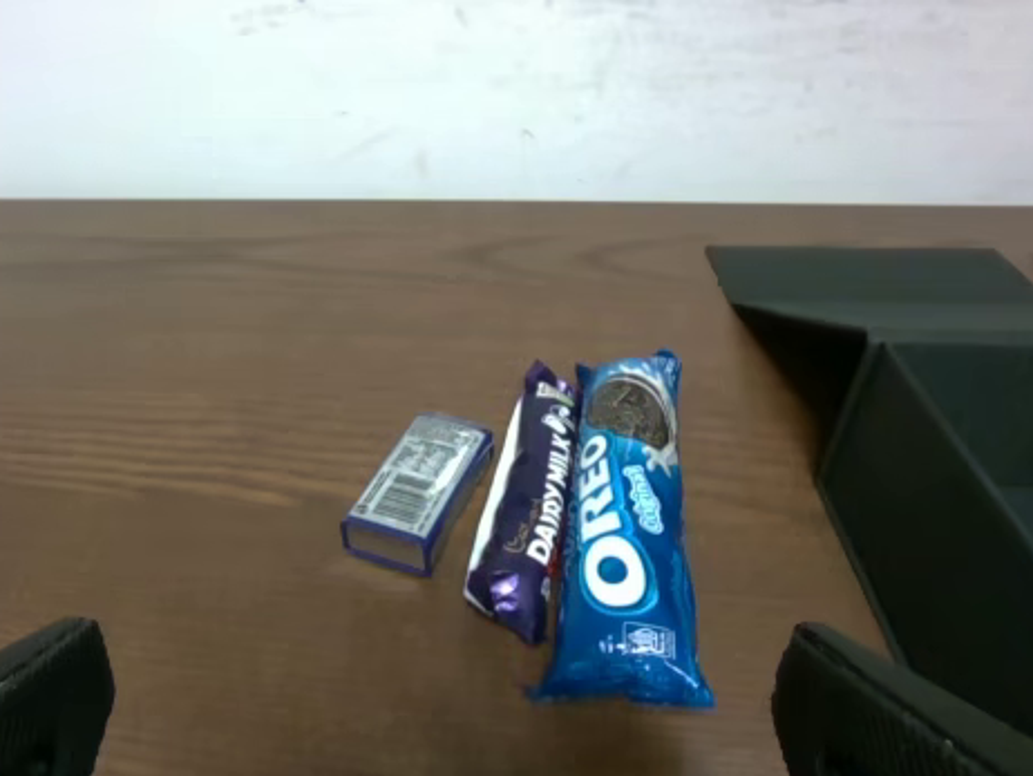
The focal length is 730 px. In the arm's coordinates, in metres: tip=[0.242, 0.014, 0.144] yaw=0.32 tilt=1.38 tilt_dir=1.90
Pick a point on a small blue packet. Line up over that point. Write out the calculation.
Small blue packet: at (627, 649)
Spot straight below the gripper: below the picture
Error right in the picture ≈ 0.060 m
Error up in the picture ≈ 0.082 m
Picture right, in the arm's axes = (cos(yaw), sin(yaw)) = (cos(0.32), sin(0.32)) = (0.949, 0.315)
Picture up, in the arm's axes = (-sin(yaw), cos(yaw)) = (-0.315, 0.949)
Move = error right × picture right + error up × picture up = 0.060 × (0.949, 0.315) + 0.082 × (-0.315, 0.949) = (0.031, 0.097) m
Goal = tip + move = (0.242, 0.014) + (0.031, 0.097) = (0.273, 0.111) m
Distance to move = √(0.031² + 0.097²) = 0.102 m
Already lined up (within 0.02 m)? 0.102 ≥ 0.02, so no
